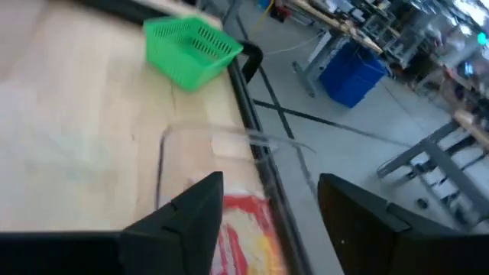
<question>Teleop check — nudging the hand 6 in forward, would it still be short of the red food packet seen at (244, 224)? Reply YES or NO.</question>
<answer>NO.</answer>
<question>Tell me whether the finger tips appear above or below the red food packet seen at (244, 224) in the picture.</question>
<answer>Above.</answer>
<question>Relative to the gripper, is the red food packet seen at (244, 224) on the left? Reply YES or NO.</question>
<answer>YES.</answer>
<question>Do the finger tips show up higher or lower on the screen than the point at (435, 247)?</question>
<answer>Higher.</answer>
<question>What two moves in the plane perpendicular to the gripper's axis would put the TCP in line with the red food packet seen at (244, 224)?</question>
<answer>0.5 in left, 4.9 in down.</answer>
